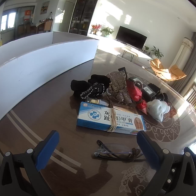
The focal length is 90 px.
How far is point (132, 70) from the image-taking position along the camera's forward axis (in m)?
0.420

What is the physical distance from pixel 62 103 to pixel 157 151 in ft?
0.619

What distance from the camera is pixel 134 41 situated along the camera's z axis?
237.7 cm

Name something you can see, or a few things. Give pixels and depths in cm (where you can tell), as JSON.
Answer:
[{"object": "white knitted glove", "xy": [158, 110], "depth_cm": 20.4}, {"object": "black box", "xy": [149, 89], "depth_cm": 28.1}, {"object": "red packet", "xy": [136, 92], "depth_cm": 19.7}, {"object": "rhinestone bear", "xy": [119, 87], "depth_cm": 21.8}, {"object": "brown cord", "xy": [135, 153]}]

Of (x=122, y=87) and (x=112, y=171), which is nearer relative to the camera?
(x=112, y=171)

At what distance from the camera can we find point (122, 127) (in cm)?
14.5

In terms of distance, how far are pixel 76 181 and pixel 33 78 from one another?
0.221 metres

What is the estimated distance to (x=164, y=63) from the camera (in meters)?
2.286

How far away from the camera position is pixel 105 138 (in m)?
0.150

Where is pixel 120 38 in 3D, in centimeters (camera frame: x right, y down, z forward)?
(70.8, -191.9, 248.5)

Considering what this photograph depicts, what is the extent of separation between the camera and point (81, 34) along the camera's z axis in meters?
2.748

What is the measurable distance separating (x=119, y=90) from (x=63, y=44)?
188mm

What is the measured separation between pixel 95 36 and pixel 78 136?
10.721 ft

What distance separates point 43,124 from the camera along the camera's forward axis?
0.476 feet

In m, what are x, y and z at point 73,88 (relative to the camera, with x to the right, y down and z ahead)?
(-0.056, -0.021, 0.202)

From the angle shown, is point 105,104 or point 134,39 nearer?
point 105,104

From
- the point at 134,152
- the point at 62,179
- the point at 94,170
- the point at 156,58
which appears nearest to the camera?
the point at 62,179

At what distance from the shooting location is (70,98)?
20.7 centimetres
